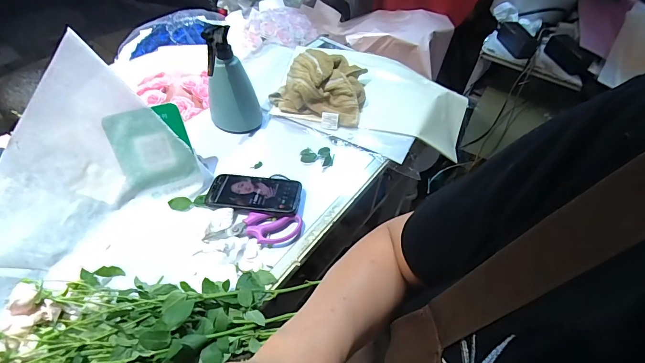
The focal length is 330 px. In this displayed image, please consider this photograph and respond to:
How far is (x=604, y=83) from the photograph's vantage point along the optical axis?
88.0 cm

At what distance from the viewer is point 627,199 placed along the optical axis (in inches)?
6.31

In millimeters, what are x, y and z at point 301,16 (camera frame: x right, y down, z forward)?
(-75, -600, 1204)

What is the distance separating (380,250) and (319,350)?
5.01 inches

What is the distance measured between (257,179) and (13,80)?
7.664 ft

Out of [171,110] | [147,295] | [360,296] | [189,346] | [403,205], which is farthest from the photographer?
[403,205]

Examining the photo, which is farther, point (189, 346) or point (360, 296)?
point (189, 346)

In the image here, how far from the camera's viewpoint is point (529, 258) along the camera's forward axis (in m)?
0.187

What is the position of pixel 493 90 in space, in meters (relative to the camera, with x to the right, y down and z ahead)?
(0.568, -0.302, 1.100)

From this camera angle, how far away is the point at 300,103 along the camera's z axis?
701mm

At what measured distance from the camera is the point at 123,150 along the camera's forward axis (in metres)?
0.523

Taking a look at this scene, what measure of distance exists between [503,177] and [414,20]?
92.8cm

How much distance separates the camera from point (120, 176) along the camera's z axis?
0.534m

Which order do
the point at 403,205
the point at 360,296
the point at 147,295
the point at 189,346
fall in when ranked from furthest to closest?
1. the point at 403,205
2. the point at 147,295
3. the point at 189,346
4. the point at 360,296

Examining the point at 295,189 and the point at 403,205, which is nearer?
the point at 295,189

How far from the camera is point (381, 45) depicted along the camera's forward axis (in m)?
0.963

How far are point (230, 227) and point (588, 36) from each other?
114.0 cm

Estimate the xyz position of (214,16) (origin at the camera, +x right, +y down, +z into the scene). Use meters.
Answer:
(-0.435, -0.669, 1.341)

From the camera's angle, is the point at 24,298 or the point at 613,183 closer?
the point at 613,183

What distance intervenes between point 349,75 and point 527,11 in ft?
2.377

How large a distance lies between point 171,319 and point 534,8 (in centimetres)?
126.7

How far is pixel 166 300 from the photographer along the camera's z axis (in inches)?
16.97

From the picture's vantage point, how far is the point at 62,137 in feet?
1.601
